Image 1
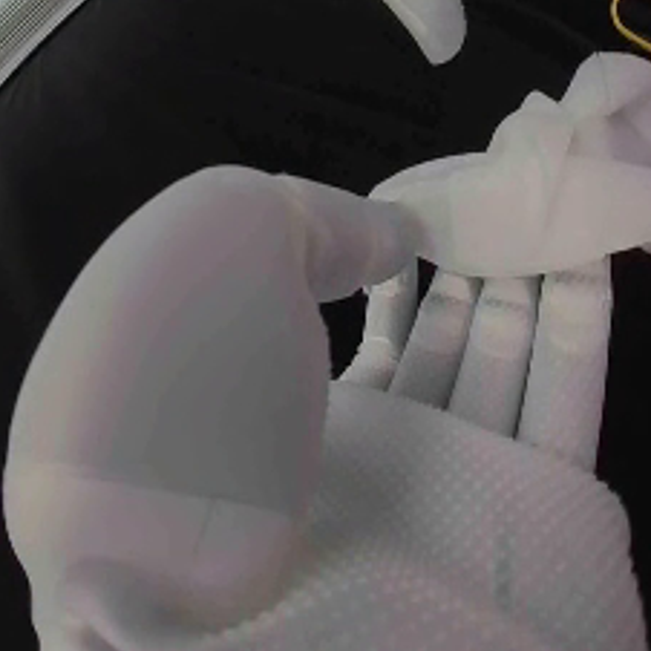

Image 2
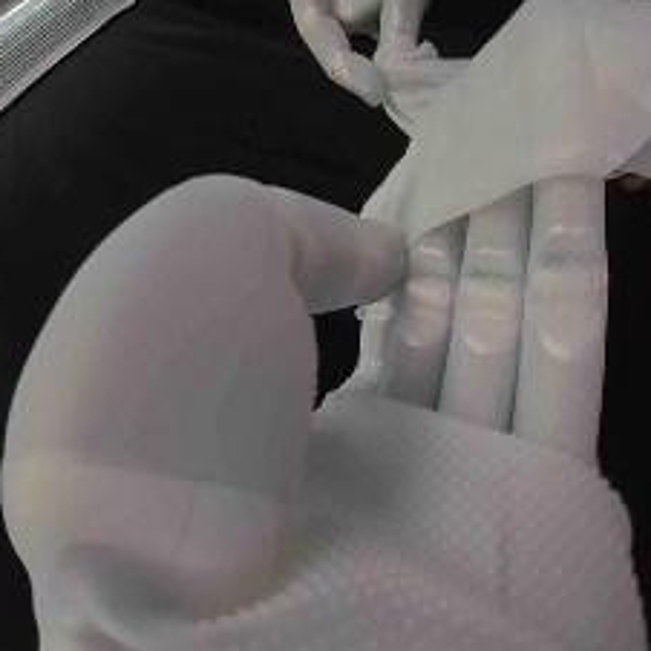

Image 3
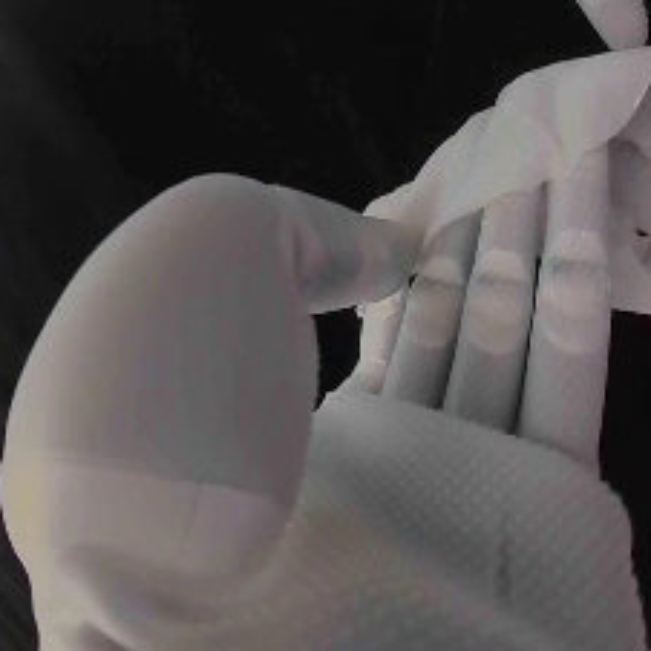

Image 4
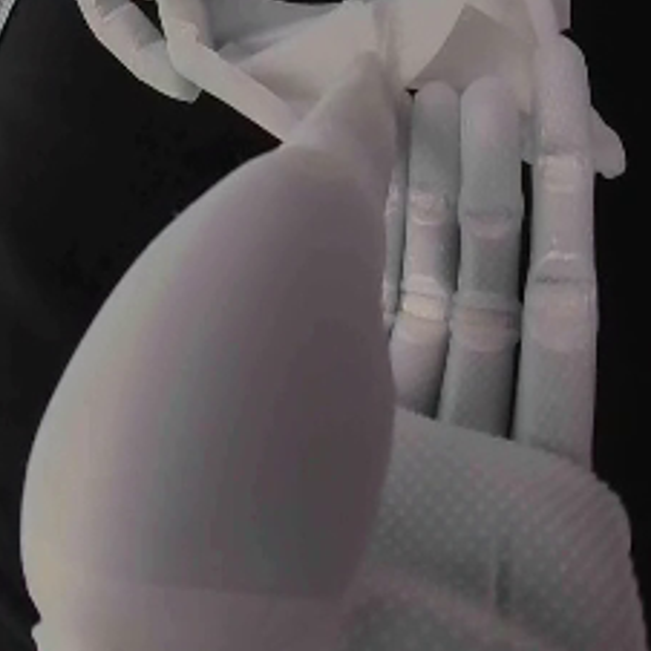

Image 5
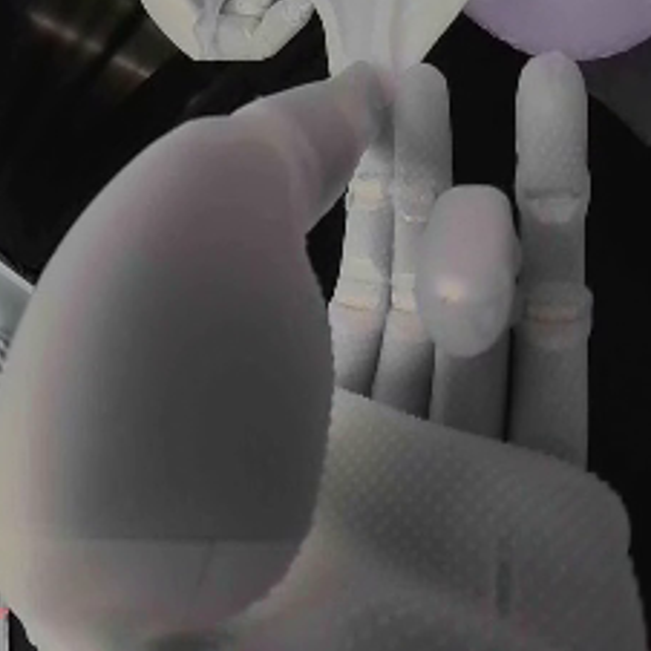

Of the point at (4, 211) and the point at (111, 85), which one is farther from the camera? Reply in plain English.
Out of the point at (111, 85) and the point at (4, 211), the one further from the camera is the point at (4, 211).

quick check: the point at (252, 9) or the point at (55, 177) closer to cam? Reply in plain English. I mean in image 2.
Between the point at (252, 9) and the point at (55, 177), the lens is nearest to the point at (55, 177).

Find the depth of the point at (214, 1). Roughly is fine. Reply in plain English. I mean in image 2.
The z-distance from the camera to the point at (214, 1) is 114 cm.

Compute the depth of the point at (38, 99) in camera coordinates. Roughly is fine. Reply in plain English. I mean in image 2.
The camera is separated from the point at (38, 99) by 94 cm.

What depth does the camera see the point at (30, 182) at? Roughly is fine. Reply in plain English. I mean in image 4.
The range from the camera to the point at (30, 182) is 73 cm.

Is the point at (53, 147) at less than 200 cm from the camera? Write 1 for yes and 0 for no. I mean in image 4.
1

